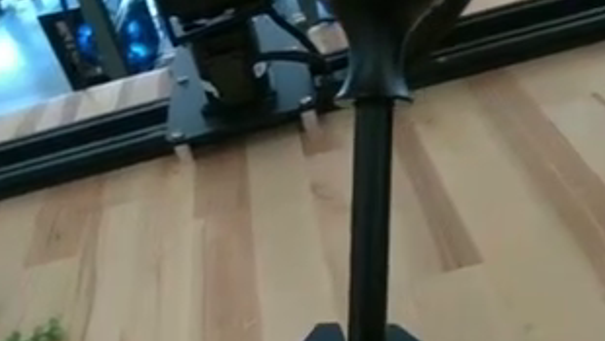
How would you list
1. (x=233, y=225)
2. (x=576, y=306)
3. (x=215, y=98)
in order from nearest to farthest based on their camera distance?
1. (x=576, y=306)
2. (x=233, y=225)
3. (x=215, y=98)

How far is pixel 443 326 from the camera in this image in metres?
0.330

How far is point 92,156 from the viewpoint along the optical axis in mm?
552

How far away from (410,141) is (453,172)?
55 millimetres

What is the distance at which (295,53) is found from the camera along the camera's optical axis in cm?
53.1

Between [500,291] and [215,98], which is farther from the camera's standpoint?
[215,98]

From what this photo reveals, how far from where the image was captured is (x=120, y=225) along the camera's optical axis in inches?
19.09

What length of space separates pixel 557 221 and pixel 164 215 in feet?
0.908

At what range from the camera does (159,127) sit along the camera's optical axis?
556 millimetres

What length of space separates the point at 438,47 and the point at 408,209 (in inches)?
7.56

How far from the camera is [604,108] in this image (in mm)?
460

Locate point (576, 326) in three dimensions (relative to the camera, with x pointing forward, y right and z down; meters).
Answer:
(0.311, 0.138, 0.079)

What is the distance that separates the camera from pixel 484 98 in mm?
508

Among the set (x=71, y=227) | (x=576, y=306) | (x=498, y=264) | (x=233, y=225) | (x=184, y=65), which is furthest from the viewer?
(x=184, y=65)

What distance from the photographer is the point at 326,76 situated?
1.798 ft

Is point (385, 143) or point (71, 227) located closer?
point (385, 143)

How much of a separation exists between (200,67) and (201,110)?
0.040 metres

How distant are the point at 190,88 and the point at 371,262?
1.652 ft

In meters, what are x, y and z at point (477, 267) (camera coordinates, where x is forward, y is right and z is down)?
(0.360, 0.100, 0.056)

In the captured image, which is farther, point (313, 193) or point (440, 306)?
point (313, 193)

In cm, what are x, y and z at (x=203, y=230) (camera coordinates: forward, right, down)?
(45.2, -7.1, 4.4)

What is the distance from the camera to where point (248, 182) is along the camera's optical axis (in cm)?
49.0

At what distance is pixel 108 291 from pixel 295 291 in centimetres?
13.5
